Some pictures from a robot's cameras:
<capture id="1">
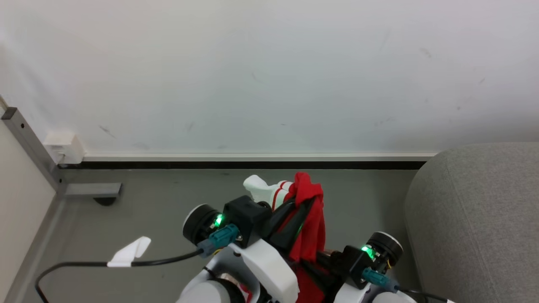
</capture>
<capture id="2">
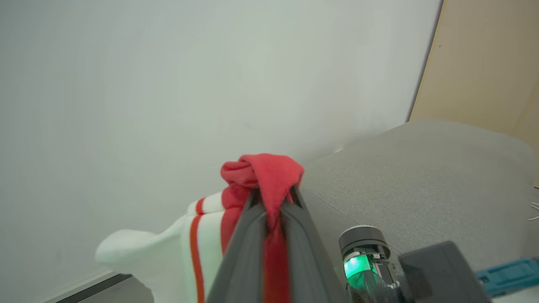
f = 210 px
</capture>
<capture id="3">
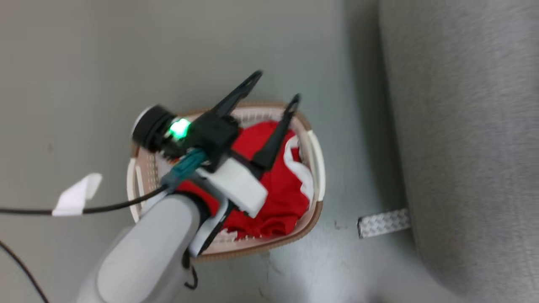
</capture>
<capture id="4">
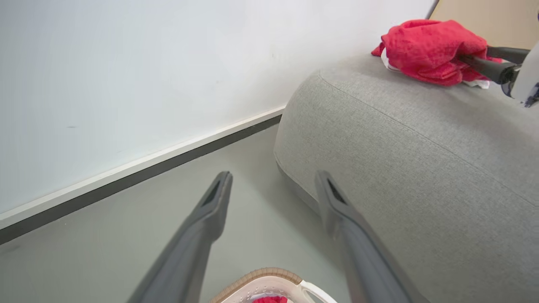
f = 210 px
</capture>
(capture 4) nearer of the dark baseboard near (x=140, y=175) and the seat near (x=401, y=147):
seat
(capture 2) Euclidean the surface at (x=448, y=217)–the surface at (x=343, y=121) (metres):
0.743
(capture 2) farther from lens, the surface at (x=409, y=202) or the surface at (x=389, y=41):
surface at (x=389, y=41)
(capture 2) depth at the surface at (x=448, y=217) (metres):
0.452
